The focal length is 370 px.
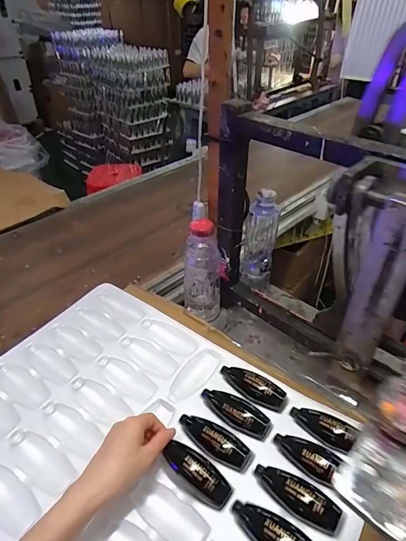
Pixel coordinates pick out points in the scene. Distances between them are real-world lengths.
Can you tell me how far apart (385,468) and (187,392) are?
401mm

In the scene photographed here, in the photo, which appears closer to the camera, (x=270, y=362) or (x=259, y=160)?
(x=270, y=362)

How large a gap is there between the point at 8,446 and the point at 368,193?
21.18 inches

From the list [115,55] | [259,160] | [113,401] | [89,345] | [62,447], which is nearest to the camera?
[62,447]

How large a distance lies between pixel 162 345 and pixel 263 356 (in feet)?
0.571

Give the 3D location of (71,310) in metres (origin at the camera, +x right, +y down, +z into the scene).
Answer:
(-0.245, 0.075, 0.686)

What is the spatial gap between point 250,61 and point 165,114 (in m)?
0.704

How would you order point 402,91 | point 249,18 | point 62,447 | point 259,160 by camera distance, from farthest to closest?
point 249,18
point 259,160
point 62,447
point 402,91

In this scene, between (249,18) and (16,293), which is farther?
(249,18)

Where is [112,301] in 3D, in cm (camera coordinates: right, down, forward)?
(-17.2, 5.8, 69.8)

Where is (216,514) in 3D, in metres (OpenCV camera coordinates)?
(0.016, 0.281, 0.423)

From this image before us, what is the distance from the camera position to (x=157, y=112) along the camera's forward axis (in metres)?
2.397

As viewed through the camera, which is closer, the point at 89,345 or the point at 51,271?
the point at 89,345

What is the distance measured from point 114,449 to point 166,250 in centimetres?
67.3

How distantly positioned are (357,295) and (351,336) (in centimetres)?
6.7

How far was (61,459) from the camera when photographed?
470mm

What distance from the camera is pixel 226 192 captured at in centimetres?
57.9

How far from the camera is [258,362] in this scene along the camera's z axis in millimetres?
603

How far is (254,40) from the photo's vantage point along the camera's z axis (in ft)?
6.186

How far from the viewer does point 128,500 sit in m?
0.445

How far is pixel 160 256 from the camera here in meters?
1.008

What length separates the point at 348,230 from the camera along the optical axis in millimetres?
538

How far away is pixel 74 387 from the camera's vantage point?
0.556 m
